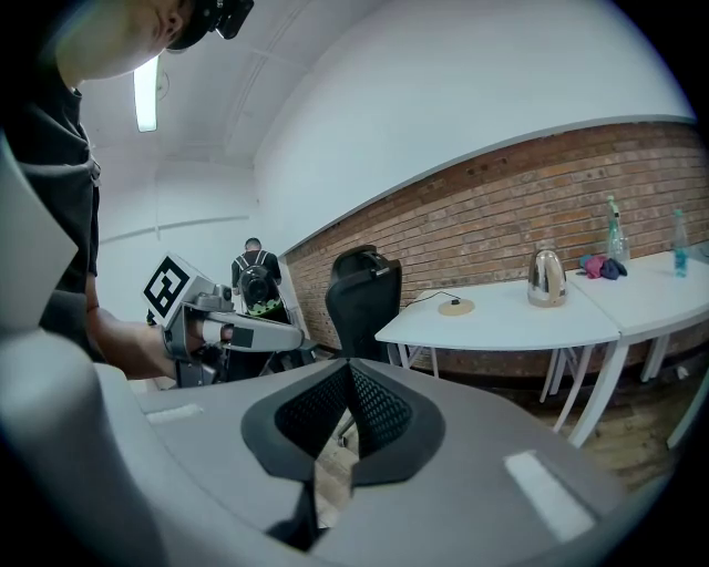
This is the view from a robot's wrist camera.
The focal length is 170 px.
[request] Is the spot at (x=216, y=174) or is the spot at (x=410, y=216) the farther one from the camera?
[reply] The spot at (x=216, y=174).
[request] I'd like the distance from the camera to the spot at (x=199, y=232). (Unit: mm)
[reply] 1707 mm.
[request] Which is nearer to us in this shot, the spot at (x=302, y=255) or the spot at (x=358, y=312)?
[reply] The spot at (x=358, y=312).
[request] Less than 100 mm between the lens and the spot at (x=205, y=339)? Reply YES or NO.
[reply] NO.
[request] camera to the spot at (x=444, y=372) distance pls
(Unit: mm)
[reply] 1078 mm.
